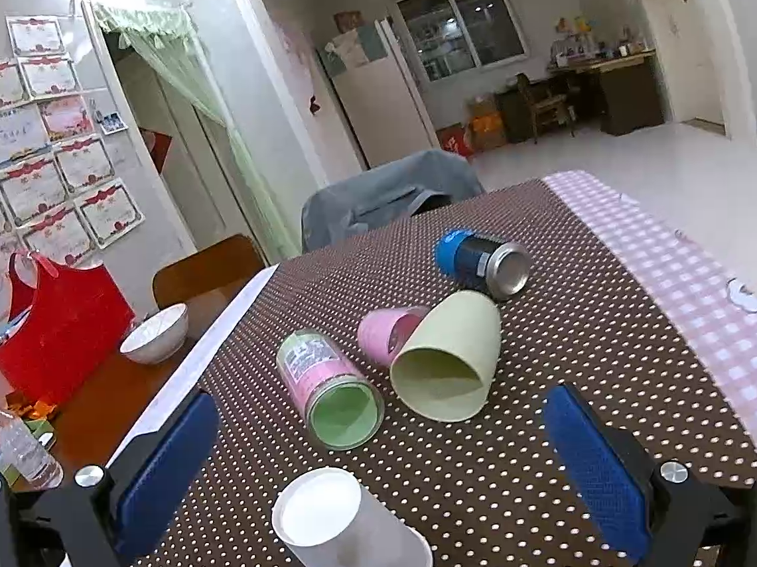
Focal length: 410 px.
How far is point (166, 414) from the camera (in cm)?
49.7
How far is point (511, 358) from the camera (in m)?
0.36
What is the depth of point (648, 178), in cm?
220.2
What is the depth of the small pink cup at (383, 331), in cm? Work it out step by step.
Actual span ≈ 6.0 cm
Edge pixels: (366, 356), (400, 307)
Apparent span = √((400 − 366)² + (356 − 307)²) = 60 px
Distance from the camera = focal length × actual span / apparent span = 410 × 6.0 / 60 = 41.0 cm
